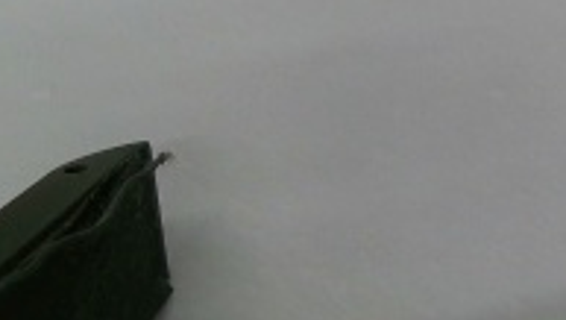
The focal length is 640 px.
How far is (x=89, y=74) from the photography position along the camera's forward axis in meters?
0.121

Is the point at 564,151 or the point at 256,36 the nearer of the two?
the point at 564,151

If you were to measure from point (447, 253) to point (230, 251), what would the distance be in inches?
1.31

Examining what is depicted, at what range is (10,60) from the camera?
125mm

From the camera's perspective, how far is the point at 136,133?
0.376ft

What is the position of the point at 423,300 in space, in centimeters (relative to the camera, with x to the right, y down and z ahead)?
(2.0, 2.1, 9.1)

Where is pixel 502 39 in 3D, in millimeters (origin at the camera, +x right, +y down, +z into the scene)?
(39, -21, 107)

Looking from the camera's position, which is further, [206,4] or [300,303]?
[206,4]

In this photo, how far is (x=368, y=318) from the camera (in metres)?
0.091

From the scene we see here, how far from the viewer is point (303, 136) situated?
4.23 inches

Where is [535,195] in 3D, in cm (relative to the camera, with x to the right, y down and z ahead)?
(3.9, 0.6, 9.4)

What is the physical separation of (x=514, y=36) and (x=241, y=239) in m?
0.058

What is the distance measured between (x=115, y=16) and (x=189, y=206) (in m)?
0.042

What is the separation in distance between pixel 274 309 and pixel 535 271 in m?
0.039

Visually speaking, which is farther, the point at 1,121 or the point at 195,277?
the point at 1,121

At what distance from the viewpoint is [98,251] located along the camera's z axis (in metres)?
0.075

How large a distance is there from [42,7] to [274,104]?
0.050 meters

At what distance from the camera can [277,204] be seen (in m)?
0.102

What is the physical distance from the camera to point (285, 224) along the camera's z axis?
10.0cm

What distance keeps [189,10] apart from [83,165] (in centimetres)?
4.9

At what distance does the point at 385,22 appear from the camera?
0.113 metres
